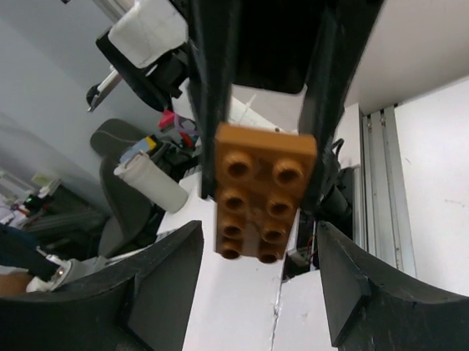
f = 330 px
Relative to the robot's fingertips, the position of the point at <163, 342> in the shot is lower.
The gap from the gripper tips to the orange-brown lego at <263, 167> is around 0.047 m.
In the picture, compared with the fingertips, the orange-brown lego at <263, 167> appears higher.
